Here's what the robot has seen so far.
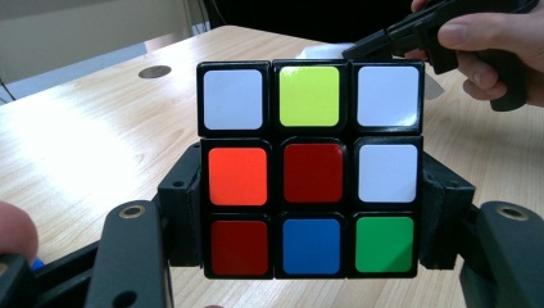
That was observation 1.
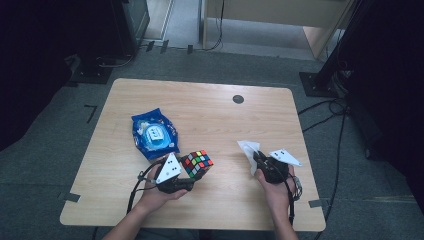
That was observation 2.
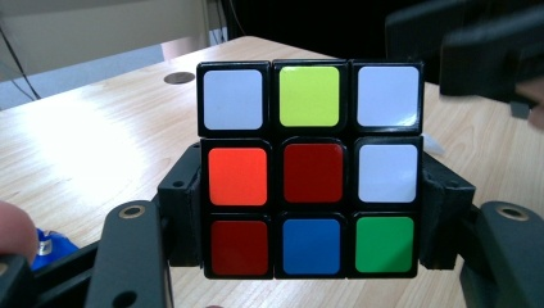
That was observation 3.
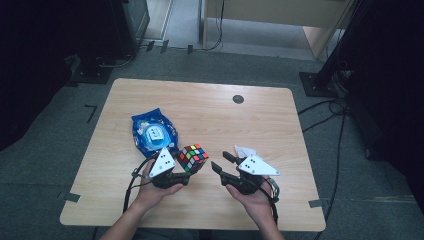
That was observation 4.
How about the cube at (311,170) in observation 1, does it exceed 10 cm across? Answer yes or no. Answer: no
